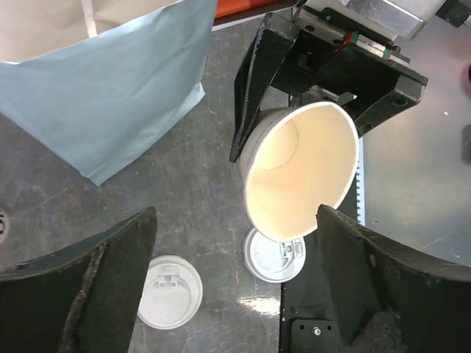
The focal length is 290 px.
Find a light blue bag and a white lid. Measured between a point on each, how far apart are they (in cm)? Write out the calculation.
Light blue bag: at (98, 98), depth ≈ 21.6 cm
White lid: at (172, 292), depth ≈ 36.5 cm
Difference across the image ≈ 20.6 cm
Depth difference = 36.5 − 21.6 = 14.9 cm
Total distance = √(difference across the image² + depth difference²) = √(20.6² + 14.9²) = 25.4 cm
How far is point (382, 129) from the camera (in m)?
0.489
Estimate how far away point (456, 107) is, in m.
0.524
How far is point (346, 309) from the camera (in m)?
0.110
